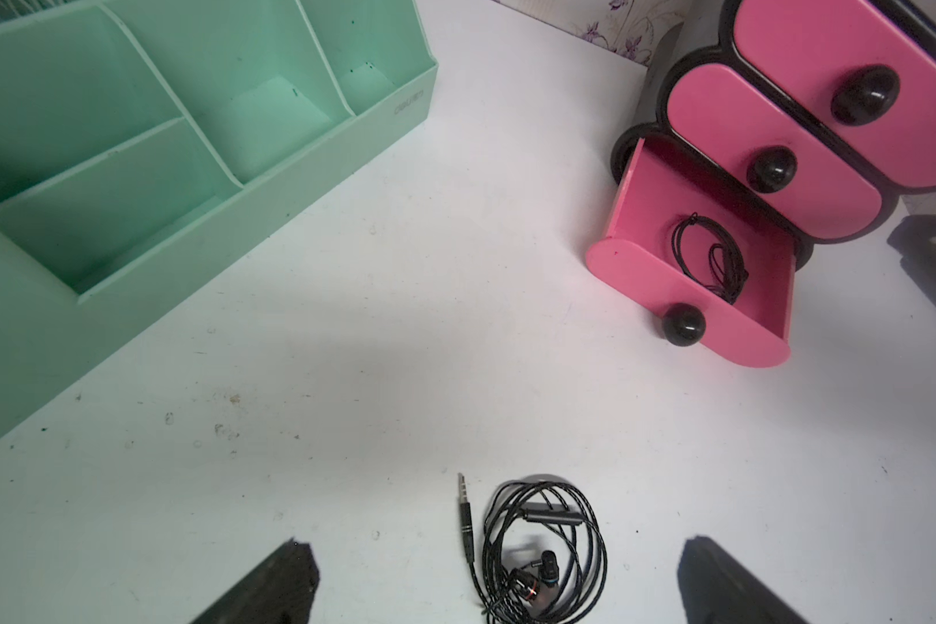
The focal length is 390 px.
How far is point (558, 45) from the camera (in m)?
0.411
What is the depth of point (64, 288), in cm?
14.8
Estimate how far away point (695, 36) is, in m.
0.275
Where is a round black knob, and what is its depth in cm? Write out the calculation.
Position in the image: (866, 95)
Edges: (848, 77), (883, 113)
Size in the image = √((883 - 848)² + (113 - 77)²) = 50 px
True size ≈ 2.8 cm
Depth = focal length · true size / size in the image = 390 · 2.8 / 50 = 21.8 cm
